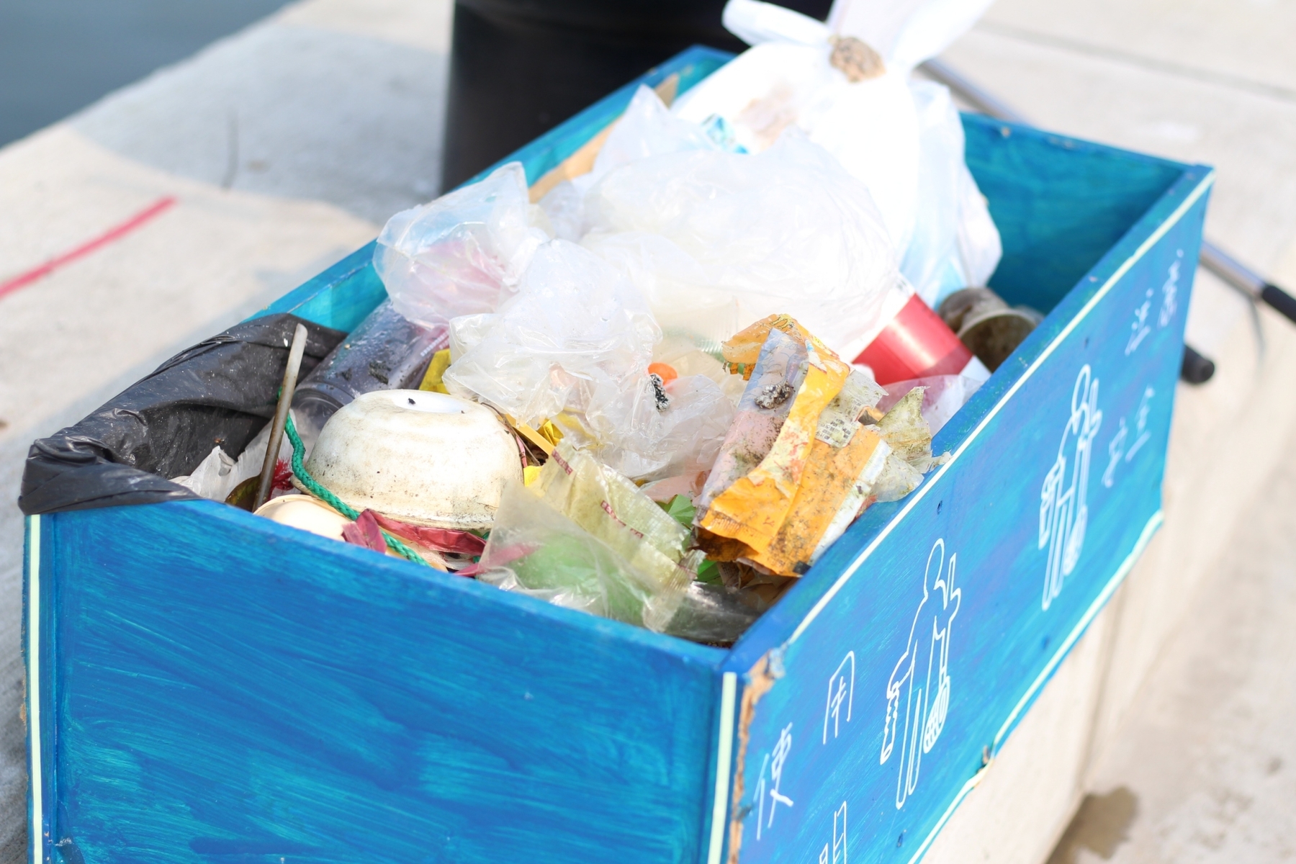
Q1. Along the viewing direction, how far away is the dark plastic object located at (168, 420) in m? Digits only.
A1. 1.25

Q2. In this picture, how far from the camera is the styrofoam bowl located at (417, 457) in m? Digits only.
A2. 1.25

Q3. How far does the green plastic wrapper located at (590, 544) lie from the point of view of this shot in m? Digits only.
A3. 1.20

